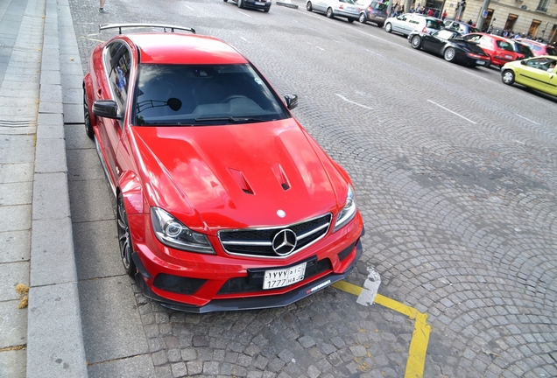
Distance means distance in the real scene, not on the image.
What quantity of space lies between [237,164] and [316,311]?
1399 millimetres

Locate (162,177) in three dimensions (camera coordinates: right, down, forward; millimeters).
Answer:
(-892, -91, 3441)

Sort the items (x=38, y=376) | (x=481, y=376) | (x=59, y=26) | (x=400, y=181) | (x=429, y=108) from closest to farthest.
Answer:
(x=38, y=376)
(x=481, y=376)
(x=400, y=181)
(x=429, y=108)
(x=59, y=26)

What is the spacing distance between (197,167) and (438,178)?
14.8 ft

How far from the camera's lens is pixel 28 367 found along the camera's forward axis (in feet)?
9.15

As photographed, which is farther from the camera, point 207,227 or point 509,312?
point 509,312

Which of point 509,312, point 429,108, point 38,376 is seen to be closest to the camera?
point 38,376

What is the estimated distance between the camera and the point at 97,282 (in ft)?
12.3

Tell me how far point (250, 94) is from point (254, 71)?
1.51 ft

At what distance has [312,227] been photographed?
3453mm

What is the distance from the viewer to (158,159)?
142 inches

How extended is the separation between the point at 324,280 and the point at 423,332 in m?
0.96

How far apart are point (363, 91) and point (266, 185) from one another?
8464 millimetres

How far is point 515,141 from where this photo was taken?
31.0 feet

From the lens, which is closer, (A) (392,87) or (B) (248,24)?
(A) (392,87)

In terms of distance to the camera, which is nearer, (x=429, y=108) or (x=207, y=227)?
(x=207, y=227)

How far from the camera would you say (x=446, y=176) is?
6996 mm

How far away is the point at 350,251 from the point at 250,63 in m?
2.55

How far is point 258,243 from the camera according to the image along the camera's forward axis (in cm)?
323

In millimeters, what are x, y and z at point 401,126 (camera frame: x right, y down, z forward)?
(2489, -1267, 9055)

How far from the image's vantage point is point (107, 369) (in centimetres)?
302

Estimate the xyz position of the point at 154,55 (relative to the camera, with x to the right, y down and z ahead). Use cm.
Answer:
(-129, -139, 465)

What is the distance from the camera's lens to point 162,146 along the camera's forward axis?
3.78m
